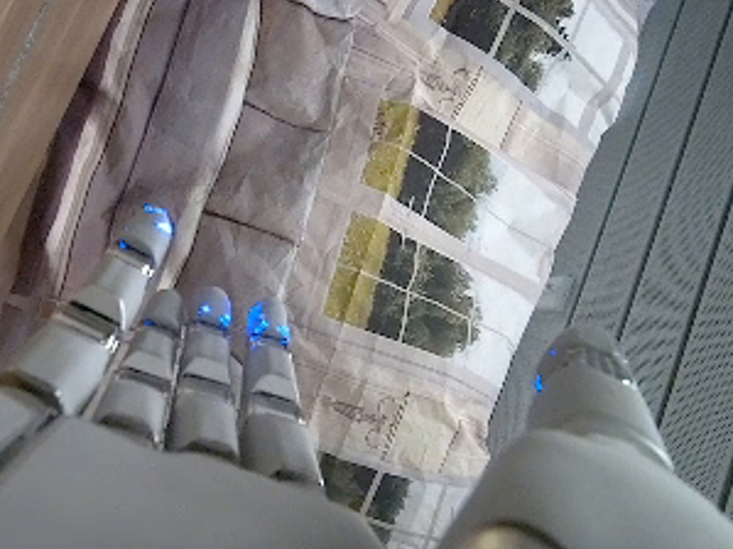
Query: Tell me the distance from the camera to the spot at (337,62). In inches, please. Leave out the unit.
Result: 36
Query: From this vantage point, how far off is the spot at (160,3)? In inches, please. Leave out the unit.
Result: 31
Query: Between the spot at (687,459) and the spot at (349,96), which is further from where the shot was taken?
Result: spot at (687,459)
